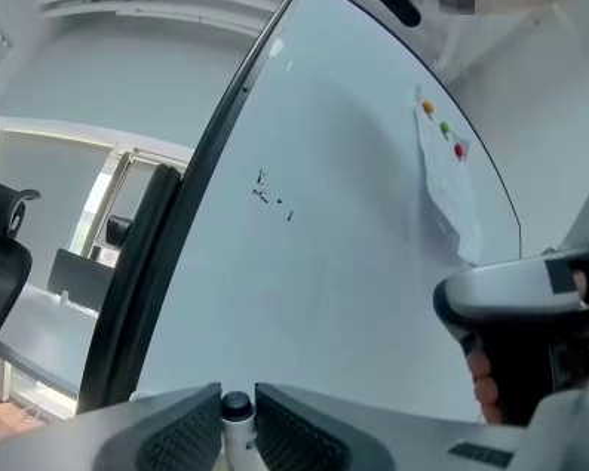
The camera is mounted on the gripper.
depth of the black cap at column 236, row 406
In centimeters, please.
~8.1cm
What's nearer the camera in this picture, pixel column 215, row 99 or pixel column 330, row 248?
pixel column 330, row 248
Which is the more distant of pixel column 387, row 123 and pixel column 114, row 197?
pixel column 114, row 197
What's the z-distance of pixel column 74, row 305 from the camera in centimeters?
~67.4cm
